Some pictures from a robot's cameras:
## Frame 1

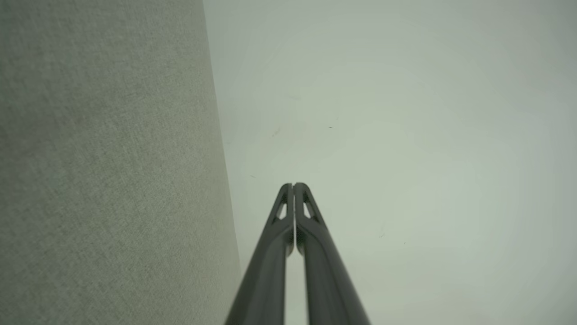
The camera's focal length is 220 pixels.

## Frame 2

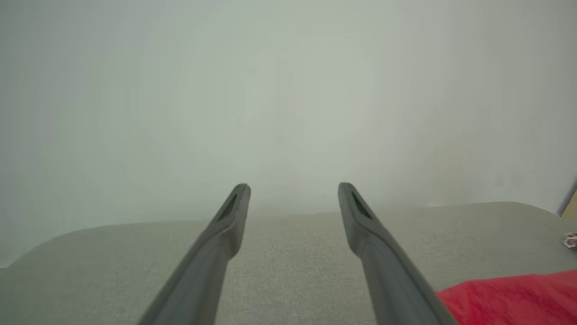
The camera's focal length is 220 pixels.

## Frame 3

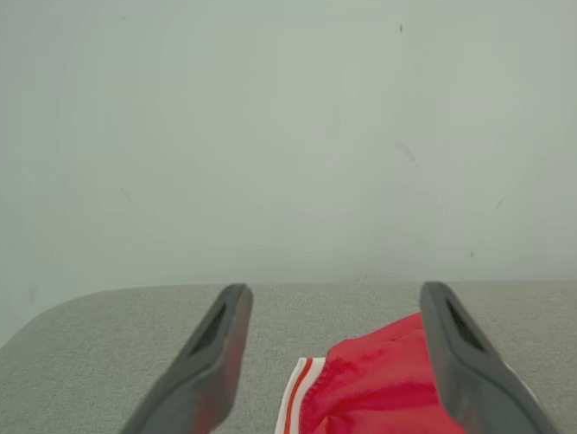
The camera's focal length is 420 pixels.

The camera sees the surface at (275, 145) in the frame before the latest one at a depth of 60 cm.
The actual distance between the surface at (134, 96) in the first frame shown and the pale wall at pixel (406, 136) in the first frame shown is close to 70 cm.
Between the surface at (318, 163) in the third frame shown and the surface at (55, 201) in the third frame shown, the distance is 42 cm.
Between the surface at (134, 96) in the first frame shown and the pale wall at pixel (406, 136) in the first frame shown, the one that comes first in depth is the surface at (134, 96) in the first frame shown.
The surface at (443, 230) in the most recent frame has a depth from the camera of 67 cm.
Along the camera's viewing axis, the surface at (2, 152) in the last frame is 67 cm out.
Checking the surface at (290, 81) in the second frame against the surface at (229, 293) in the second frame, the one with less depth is the surface at (229, 293) in the second frame.
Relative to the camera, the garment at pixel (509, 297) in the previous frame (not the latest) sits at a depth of 20 cm.
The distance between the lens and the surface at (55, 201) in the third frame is 69 cm.
